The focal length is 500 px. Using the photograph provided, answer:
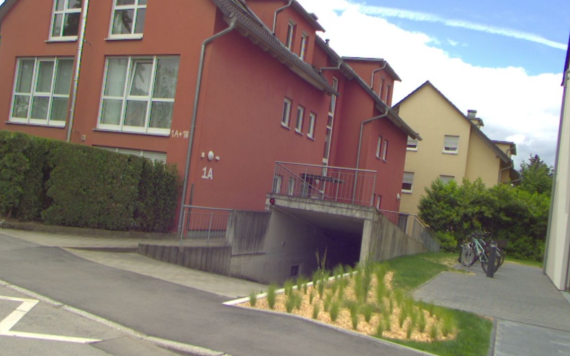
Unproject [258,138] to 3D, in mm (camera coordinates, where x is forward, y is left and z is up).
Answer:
(16302, 868, 1258)

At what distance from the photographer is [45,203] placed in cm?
1112

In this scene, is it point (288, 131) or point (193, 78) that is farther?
point (288, 131)

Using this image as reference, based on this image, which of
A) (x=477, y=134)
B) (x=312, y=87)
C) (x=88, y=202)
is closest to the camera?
(x=88, y=202)

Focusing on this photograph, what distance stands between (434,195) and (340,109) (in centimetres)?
845

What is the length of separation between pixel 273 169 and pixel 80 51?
718 cm

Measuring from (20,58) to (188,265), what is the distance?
35.5 feet

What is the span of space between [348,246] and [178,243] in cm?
1059

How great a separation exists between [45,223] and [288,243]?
751 cm

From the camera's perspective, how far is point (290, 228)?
15.8 m

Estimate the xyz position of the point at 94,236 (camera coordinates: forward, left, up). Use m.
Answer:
(11.24, 4.38, -1.29)

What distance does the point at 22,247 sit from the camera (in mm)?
8269

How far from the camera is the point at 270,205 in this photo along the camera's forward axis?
14.6 metres

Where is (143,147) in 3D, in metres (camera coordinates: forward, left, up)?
(14.22, 4.08, 0.83)

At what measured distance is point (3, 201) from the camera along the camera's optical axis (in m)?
9.95

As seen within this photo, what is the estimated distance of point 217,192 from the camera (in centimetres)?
1441

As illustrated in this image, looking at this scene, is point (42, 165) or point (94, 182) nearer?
point (42, 165)

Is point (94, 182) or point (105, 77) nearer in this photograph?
point (94, 182)

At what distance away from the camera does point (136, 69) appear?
1505 cm

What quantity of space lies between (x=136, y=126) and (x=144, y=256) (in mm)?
5430

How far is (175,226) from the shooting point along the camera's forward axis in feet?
44.3

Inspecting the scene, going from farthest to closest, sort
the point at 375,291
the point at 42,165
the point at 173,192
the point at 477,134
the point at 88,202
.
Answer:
the point at 477,134, the point at 173,192, the point at 88,202, the point at 42,165, the point at 375,291

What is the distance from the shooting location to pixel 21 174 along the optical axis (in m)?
10.1
